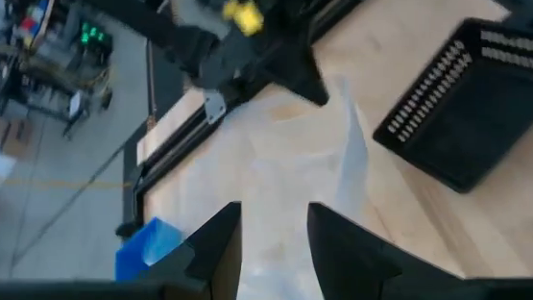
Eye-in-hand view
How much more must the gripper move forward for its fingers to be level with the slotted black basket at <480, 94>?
234 mm

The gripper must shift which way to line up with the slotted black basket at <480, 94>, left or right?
Right

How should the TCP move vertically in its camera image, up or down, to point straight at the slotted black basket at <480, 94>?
Up

